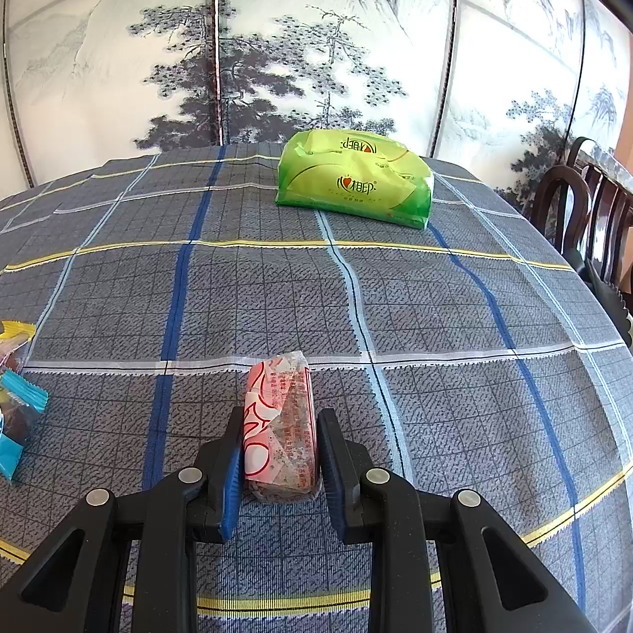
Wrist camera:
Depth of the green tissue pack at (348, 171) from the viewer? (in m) 0.220
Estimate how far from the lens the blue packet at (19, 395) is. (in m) 0.108
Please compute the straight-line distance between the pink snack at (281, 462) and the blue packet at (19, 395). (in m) 0.129
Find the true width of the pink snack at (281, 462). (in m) 0.024
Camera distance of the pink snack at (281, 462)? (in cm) 9.2
